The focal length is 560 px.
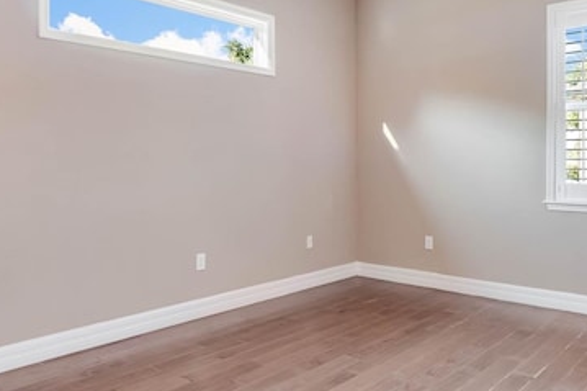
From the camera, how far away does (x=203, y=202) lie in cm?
428

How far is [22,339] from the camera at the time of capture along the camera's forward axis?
3414 mm

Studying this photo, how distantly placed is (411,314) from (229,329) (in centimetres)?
134

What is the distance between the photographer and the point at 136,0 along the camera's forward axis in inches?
153

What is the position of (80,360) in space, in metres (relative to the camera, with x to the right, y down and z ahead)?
(-1.23, 0.96, 3.49)

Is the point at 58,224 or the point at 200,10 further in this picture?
the point at 200,10

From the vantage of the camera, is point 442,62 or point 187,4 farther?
point 442,62

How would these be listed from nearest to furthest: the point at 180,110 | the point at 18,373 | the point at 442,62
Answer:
the point at 18,373, the point at 180,110, the point at 442,62

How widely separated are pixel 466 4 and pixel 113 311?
368 centimetres

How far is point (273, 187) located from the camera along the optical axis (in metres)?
4.81

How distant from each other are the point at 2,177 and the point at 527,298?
3758 mm

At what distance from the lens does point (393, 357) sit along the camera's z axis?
3.37 metres

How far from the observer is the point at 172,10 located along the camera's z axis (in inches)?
161

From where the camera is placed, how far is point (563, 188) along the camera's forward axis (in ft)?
13.6

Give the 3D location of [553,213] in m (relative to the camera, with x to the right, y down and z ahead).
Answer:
(2.03, 0.14, 4.22)

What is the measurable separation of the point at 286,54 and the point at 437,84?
137 cm

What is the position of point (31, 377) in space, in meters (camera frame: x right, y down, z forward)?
(-1.41, 0.98, 3.26)

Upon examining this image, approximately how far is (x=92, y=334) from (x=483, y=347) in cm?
244

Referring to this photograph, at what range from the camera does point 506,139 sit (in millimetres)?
4469

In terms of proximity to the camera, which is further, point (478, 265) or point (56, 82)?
point (478, 265)

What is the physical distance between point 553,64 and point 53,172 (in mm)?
3611

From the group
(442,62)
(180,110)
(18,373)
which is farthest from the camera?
(442,62)

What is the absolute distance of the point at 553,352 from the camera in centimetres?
335
